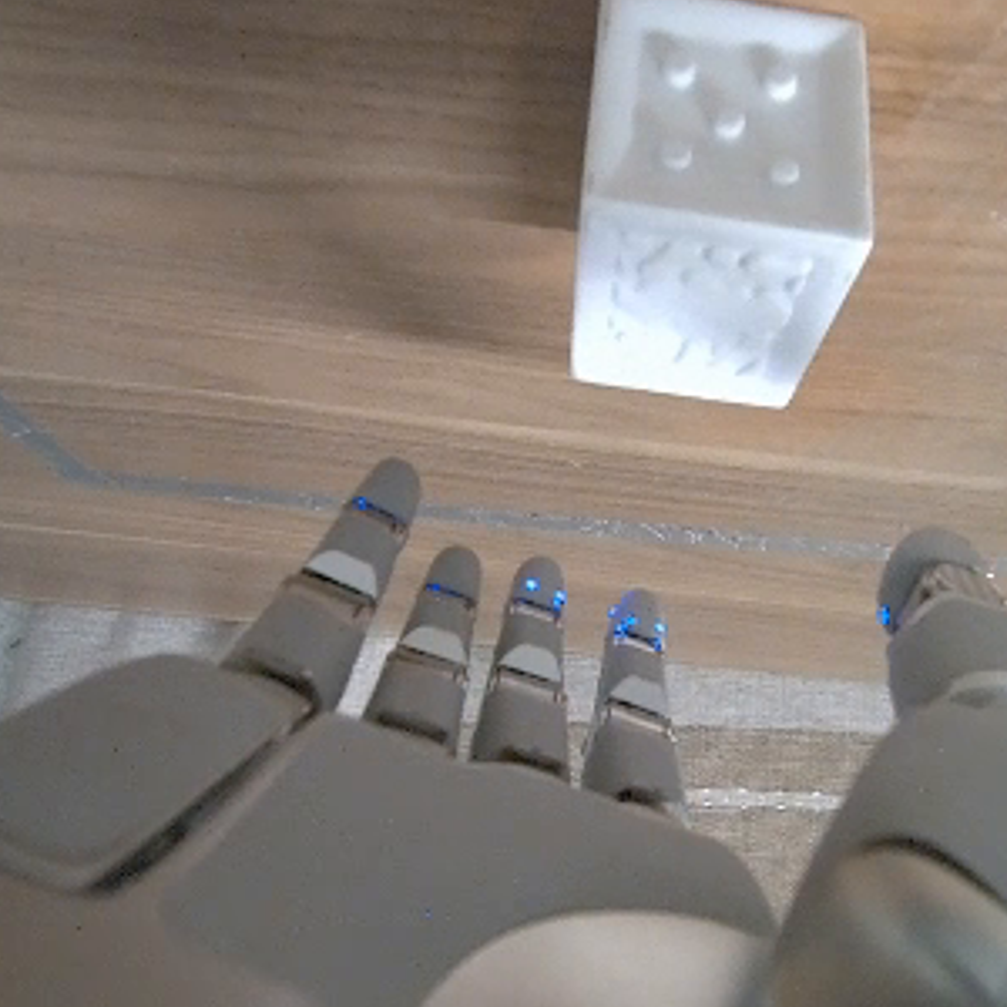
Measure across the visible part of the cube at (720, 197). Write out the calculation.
Physical span: about 5.1 cm
Edges: (583, 181), (873, 215)
Span in pixels = sqrt((873 - 583)^2 + (215 - 181)^2) = 292 px
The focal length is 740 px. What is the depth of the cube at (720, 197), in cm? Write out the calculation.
Depth = focal length * physical span / span in pixels = 740 * 5.1 / 292 = 12.9 cm
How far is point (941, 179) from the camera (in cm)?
18.3
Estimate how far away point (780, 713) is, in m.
0.590
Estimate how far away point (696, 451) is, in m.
0.308
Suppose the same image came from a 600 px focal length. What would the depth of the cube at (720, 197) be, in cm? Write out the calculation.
Depth = focal length * physical span / span in pixels = 600 * 5.1 / 292 = 10.5 cm
